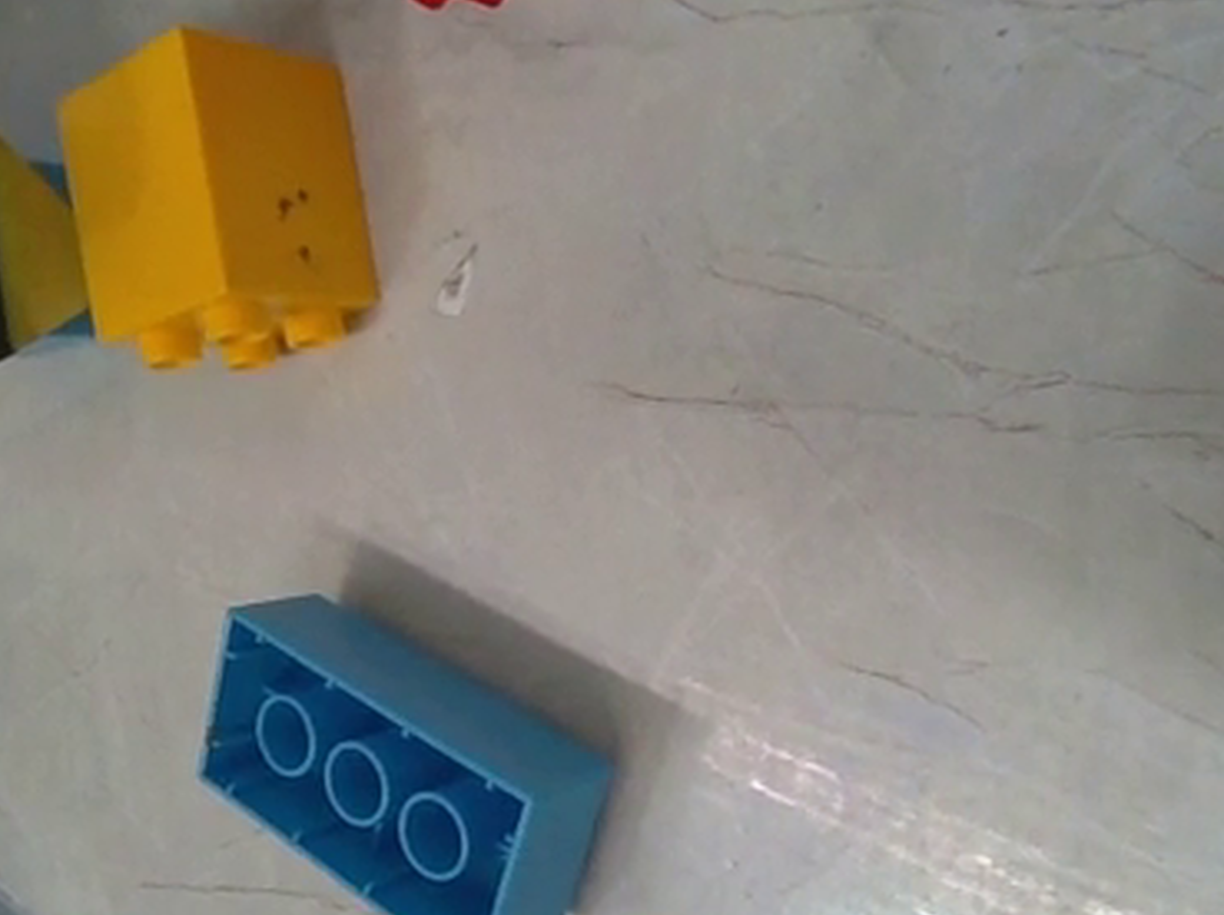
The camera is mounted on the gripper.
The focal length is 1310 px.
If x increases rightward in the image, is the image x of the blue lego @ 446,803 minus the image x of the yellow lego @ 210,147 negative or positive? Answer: positive
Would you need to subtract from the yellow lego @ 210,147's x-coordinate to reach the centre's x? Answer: no
